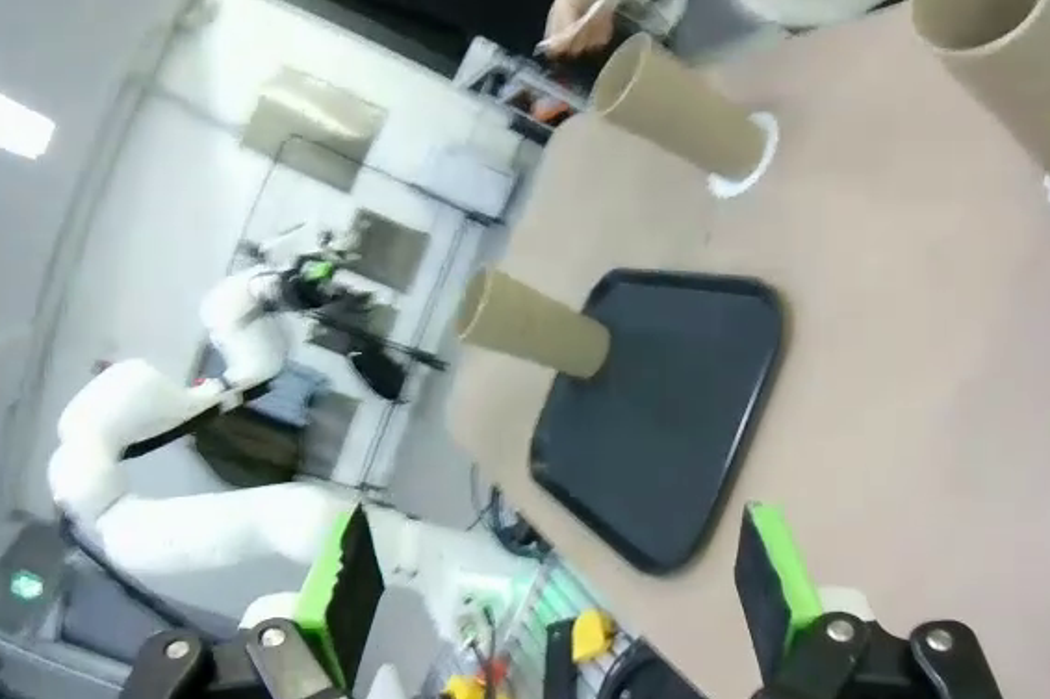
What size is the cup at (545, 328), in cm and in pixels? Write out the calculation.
Real size: about 16.7 cm
Endpoints: (461, 300), (607, 349)
Apparent size = sqrt((607 - 461)^2 + (349 - 300)^2) = 154 px
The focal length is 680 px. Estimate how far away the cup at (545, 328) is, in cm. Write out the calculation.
Depth = focal length * real size / apparent size = 680 * 16.7 / 154 = 73.7 cm
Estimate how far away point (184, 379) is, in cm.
390.1
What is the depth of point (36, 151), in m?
2.639
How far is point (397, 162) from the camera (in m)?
4.262
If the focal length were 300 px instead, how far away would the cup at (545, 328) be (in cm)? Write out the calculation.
Depth = focal length * real size / apparent size = 300 * 16.7 / 154 = 32.5 cm
